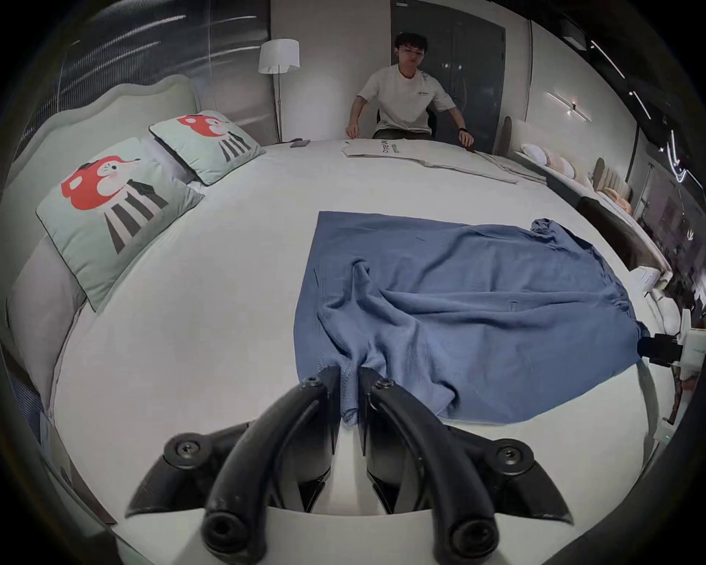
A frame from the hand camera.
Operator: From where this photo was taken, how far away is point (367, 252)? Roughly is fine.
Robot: approximately 27 cm
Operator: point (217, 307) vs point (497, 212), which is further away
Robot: point (497, 212)
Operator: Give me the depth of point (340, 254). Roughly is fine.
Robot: approximately 27 cm
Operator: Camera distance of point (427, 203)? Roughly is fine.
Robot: approximately 39 cm
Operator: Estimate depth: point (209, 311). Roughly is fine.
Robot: approximately 21 cm
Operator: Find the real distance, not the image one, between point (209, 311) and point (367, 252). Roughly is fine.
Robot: approximately 21 cm
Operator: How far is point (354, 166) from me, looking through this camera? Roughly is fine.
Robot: approximately 56 cm
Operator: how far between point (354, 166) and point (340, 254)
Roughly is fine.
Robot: approximately 43 cm
